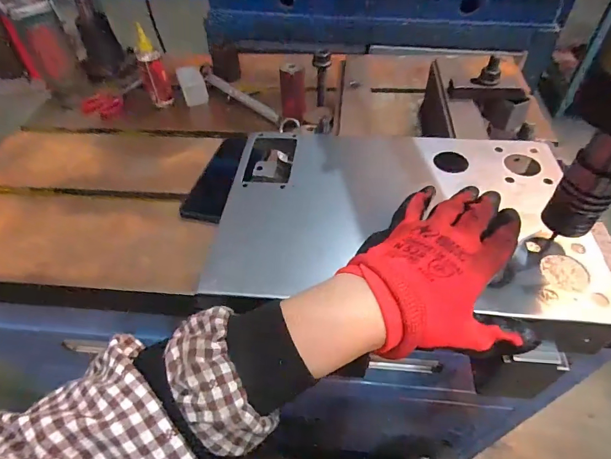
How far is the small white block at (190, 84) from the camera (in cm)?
71.0
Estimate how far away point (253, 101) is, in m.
0.653
